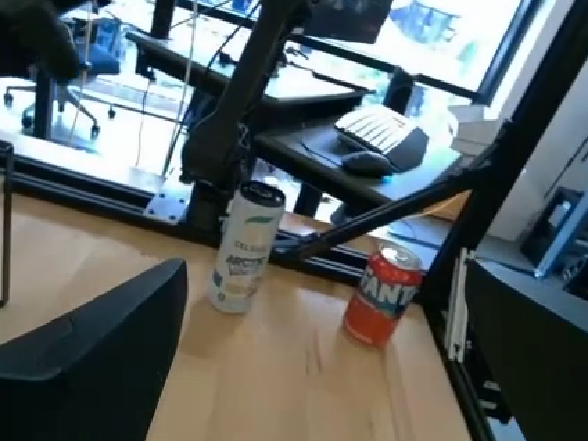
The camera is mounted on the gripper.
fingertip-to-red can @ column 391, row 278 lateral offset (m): 0.114 to the right
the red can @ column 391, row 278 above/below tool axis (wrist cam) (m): 0.207 down
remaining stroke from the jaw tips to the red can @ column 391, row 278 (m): 0.360
